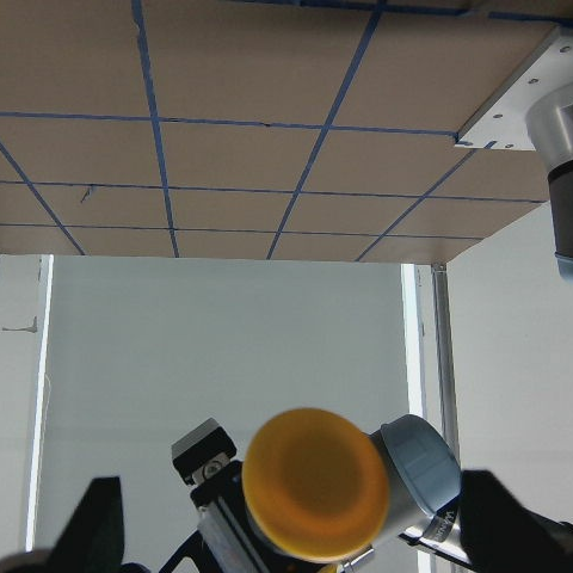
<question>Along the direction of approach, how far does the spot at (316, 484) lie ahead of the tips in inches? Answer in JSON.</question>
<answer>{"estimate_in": 0.7}</answer>
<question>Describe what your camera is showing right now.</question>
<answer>A round orange object is in the foreground between two blurry dark shapes at the bottom corners, with silver and black robot arm parts behind it. Across the top is a brown surface marked with a grid of blue lines. Below that is a pale grey panel with white strips along its sides.</answer>
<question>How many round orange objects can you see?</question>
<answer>There is one round orange object.</answer>
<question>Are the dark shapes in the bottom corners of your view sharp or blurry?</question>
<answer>Blurry and out of focus.</answer>
